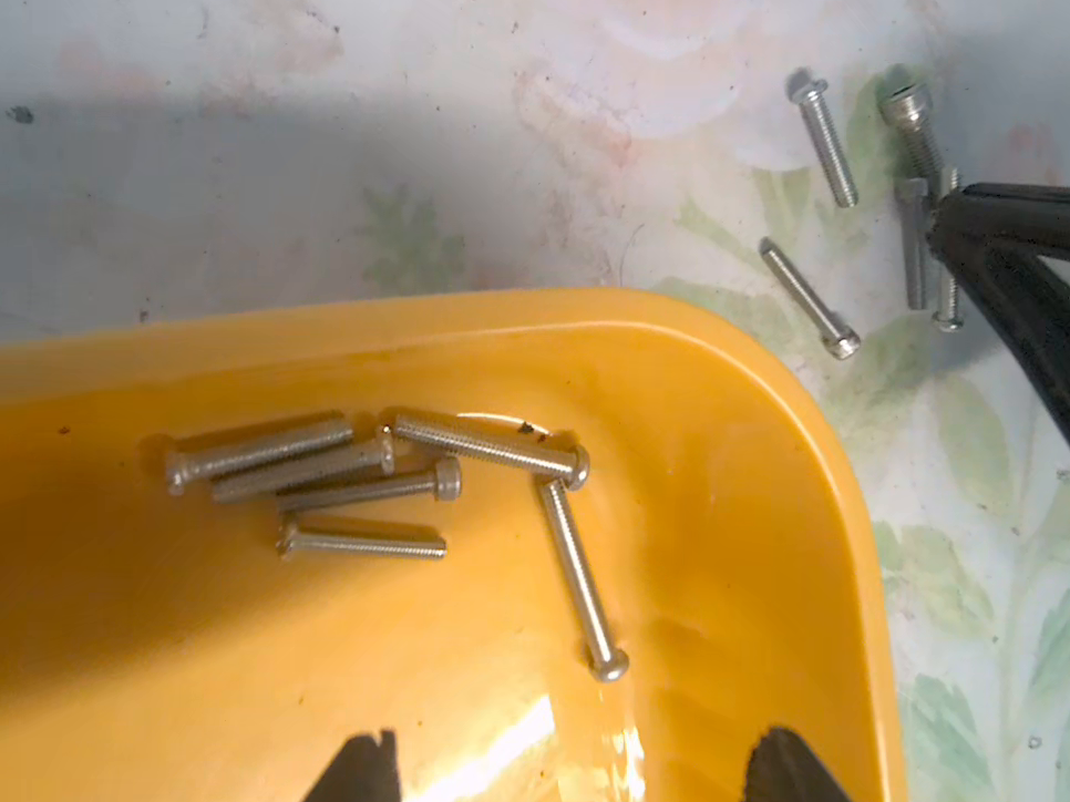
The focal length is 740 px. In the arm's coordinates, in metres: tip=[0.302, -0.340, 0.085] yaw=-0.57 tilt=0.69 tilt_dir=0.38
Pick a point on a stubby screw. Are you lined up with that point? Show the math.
Stubby screw: at (434, 483)
Spot straight below the gripper: (432, 605)
Gap right in the image ≈ -0.001 m
Gap up in the image ≈ 0.023 m
Image right, in the arm's axes = (cos(yaw), sin(yaw)) = (cos(-0.57), sin(-0.57)) = (0.842, -0.540)
Image up, in the arm's axes = (-sin(yaw), cos(yaw)) = (0.540, 0.842)
Move = gap right · image right + gap up · image up = -0.001 · (0.842, -0.540) + 0.023 · (0.540, 0.842) = (0.012, 0.020) m
New position = tip + move = (0.302, -0.340) + (0.012, 0.020) = (0.314, -0.320) m
Length of the move = √(0.012² + 0.020²) = 0.023 m
Lined up (within 0.02 m)? 0.023 ≥ 0.02, so no
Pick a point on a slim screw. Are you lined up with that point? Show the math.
Slim screw: at (331, 432)
Spot straight below the gripper: (432, 605)
Gap right in the image ≈ -0.022 m
Gap up in the image ≈ 0.034 m
Image right, in the arm's axes = (cos(yaw), sin(yaw)) = (cos(-0.57), sin(-0.57)) = (0.842, -0.540)
Image up, in the arm's axes = (-sin(yaw), cos(yaw)) = (0.540, 0.842)
Move = gap right · image right + gap up · image up = -0.022 · (0.842, -0.540) + 0.034 · (0.540, 0.842) = (0.000, 0.041) m
New position = tip + move = (0.302, -0.340) + (0.000, 0.041) = (0.302, -0.299) m
Length of the move = √(0.000² + 0.041²) = 0.041 m
Lined up (within 0.02 m)? 0.041 ≥ 0.02, so no
